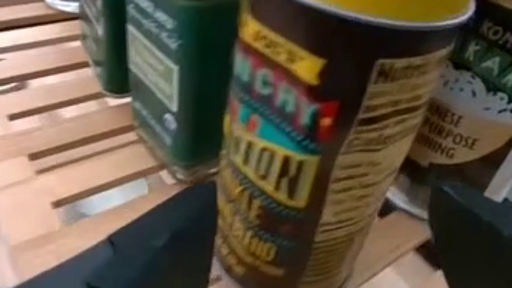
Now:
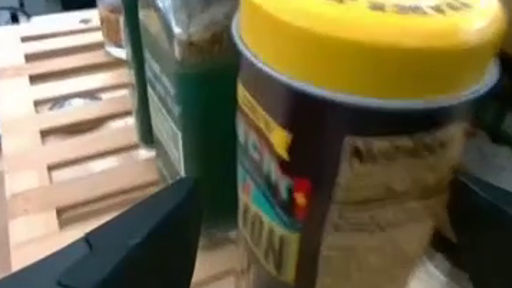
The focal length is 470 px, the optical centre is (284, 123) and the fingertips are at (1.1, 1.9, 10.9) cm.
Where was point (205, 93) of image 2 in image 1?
[205, 29]
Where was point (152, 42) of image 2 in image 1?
out of view
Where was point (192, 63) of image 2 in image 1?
out of view
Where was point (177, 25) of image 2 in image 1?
out of view
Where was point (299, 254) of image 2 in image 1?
[315, 177]
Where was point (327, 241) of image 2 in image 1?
[340, 162]
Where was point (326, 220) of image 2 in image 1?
[345, 141]
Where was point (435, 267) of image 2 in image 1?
[396, 186]
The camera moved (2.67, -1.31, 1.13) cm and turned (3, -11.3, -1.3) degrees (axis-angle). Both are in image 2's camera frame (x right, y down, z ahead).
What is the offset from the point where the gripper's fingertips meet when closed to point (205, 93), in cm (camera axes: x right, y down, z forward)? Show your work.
In image 1: (205, 29)
Lens distortion: small
Without the rotation = (205, 29) rotated by (-3, 11.3, 1.3) degrees = (301, 55)
Parallax in x = 301 - 205 = 96 px
Pixels from centre = 301 - 284 = 17 px
Depth = (focal length × move right - pixels from centre × move ahead) / parallax = (470 × 2.67 - 17 × 1.13) / 96 = (1254.9 - 19.21) / 96 = 1235.69 / 96 = 12.9 cm
Right of the camera = (x - centre x) × depth / focal length = (205 - 284) × 12.9 / 470 = -2.2 cm
Down from the camera = (y - centre y) × depth / focal length = (93 - 123) × 12.9 / 470 = -0.8 cm
Offset = (right, down, depth) - fingertips = (-2.2, -0.8, 12.9) - (1.1, 1.9, 10.9) = (-3.3, -2.7, 2.0) cm
Between the fingers? no
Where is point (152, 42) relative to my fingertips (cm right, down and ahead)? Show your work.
In image 1: out of view, so can't triangulate
Depth ≈ 14.3 cm
Right of the camera = (x - centre x) × depth / focal length = (152 - 284) × 14.3 / 470 = -4.0 cm
Down from the camera = (y - centre y) × depth / focal length = (42 - 123) × 14.3 / 470 = -2.5 cm
Offset = (right, down, depth) - fingertips = (-4.0, -2.5, 14.3) - (1.1, 1.9, 10.9) = (-5.1, -4.4, 3.4) cm
Between the fingers? no
